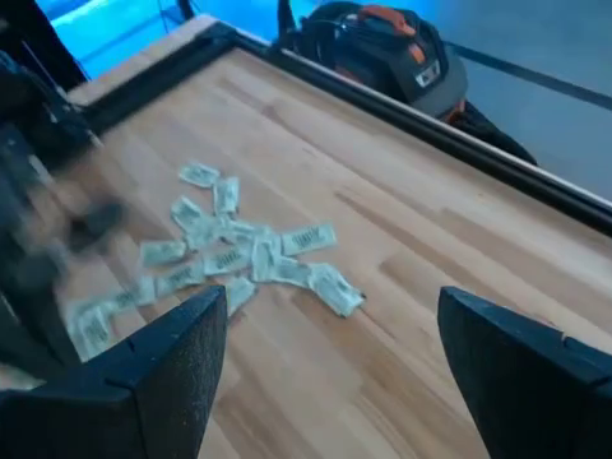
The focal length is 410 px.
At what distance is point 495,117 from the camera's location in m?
1.755

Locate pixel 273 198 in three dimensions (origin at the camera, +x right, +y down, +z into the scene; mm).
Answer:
(-42, -41, 542)

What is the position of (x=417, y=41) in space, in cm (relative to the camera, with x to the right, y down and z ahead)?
(31.6, -53.3, 117.9)

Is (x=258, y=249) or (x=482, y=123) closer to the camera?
(x=258, y=249)

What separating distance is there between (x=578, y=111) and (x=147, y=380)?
2.039 m

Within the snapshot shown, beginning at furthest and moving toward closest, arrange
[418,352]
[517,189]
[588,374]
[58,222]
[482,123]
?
[482,123] → [58,222] → [517,189] → [418,352] → [588,374]

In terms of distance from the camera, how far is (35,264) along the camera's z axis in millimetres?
239

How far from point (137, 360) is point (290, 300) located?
15.34 inches

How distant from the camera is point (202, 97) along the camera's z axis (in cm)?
70.4

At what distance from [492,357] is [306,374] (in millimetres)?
343

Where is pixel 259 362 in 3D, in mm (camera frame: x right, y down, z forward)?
(-47, 135, 419)

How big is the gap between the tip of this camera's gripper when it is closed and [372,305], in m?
0.335

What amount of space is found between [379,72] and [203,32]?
0.562 metres

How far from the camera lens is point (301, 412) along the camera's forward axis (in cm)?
38.4

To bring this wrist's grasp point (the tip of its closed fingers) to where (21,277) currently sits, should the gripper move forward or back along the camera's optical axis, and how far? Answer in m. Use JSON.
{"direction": "forward", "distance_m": 0.119}

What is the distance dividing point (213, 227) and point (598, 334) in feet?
1.392

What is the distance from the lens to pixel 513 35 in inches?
80.84

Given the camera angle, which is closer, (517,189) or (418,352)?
(418,352)

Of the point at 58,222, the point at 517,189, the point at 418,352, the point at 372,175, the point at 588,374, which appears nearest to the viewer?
the point at 588,374

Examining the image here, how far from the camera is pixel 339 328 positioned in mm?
424

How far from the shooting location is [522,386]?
2.90 inches

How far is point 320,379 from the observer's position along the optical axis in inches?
15.71

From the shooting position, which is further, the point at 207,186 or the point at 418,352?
the point at 207,186

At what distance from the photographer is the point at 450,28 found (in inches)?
85.96

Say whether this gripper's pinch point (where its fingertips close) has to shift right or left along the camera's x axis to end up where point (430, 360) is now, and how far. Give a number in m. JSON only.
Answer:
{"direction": "right", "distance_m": 0.108}

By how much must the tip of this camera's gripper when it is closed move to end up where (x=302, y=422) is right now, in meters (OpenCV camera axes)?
(-0.012, 0.158, 0.270)

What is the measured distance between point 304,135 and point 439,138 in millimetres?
187
